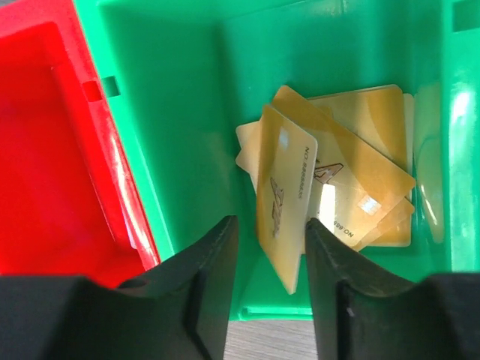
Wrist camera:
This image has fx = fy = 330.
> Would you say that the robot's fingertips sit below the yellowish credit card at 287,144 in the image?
Yep.
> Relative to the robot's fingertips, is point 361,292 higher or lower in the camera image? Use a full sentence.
In the camera image, point 361,292 appears lower than the robot's fingertips.
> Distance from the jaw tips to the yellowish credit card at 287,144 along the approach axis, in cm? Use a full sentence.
The approach-axis offset between the TCP and the yellowish credit card at 287,144 is 4 cm.
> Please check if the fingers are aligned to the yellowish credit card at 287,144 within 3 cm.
yep
